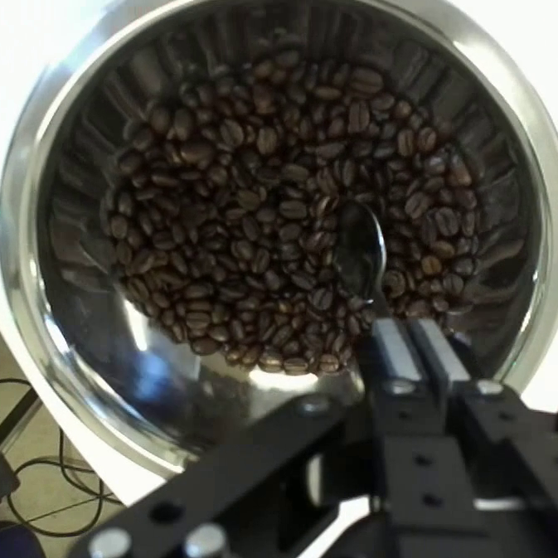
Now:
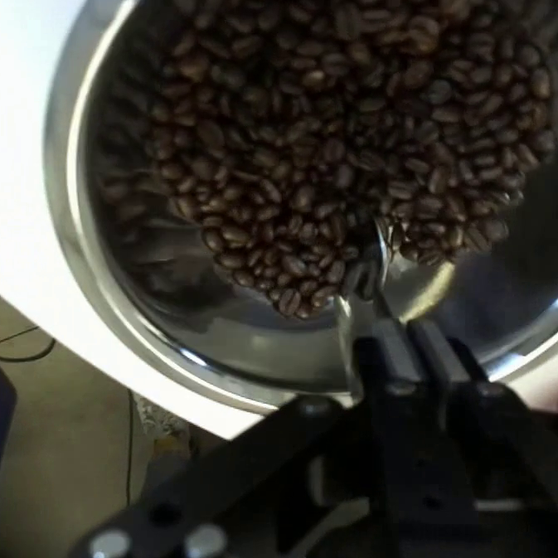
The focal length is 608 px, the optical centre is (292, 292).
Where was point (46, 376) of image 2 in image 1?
hidden
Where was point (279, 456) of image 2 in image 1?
on the gripper
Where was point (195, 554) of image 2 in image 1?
on the gripper
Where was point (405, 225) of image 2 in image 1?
hidden
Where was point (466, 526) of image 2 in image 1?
on the gripper
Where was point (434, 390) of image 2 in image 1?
on the gripper
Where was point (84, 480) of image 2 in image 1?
out of view
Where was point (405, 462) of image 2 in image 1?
on the gripper
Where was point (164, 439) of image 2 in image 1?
out of view
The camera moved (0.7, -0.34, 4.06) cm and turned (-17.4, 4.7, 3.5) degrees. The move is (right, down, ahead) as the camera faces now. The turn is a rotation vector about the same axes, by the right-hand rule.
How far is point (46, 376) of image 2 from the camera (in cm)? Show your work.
Match in image 1: hidden, so can't triangulate
Depth ≈ 154.8 cm
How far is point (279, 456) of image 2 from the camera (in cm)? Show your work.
Match in image 1: it moves with the camera, so can't triangulate
Depth ≈ 10.3 cm
